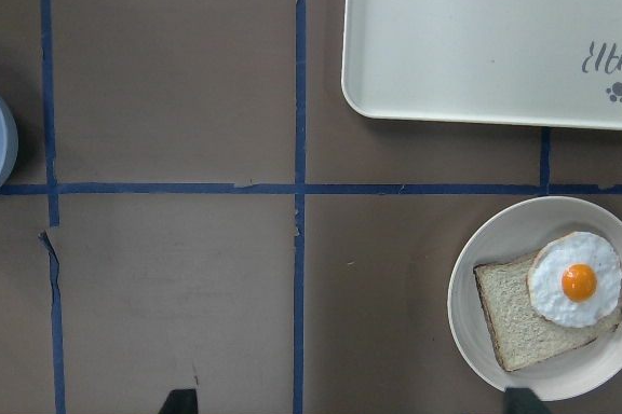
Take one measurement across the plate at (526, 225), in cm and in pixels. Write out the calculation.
Actual span ~ 19.9 cm
Opposite edges: (548, 196), (548, 400)
Span in pixels = 400 - 196 = 204 px
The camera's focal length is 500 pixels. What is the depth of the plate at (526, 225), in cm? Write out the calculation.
Depth = focal length * actual span / span in pixels = 500 * 19.9 / 204 = 48.8 cm
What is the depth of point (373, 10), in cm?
47.3
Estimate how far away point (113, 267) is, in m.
0.49
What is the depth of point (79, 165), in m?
0.48
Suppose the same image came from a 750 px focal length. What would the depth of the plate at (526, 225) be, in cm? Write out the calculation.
Depth = focal length * actual span / span in pixels = 750 * 19.9 / 204 = 73.2 cm
